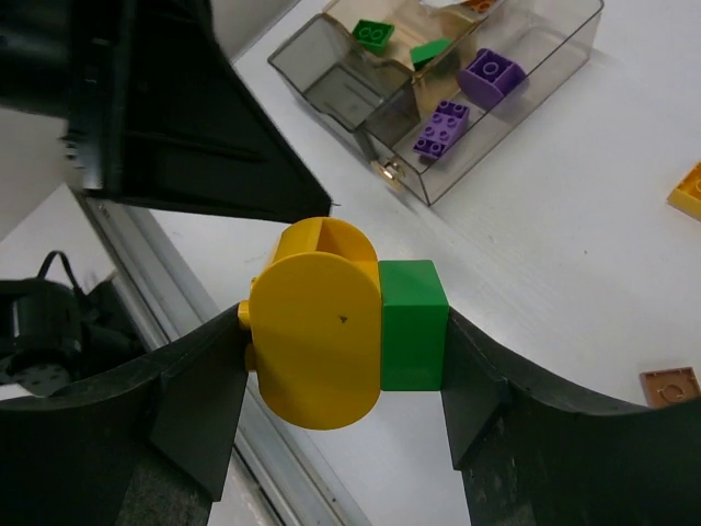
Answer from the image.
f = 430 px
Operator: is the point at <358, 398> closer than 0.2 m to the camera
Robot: Yes.
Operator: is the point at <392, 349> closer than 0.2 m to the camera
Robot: Yes.
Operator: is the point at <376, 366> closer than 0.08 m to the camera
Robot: No.
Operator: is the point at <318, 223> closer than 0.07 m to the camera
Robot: No.
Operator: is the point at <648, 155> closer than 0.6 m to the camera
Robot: Yes.
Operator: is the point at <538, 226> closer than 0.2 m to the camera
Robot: No.
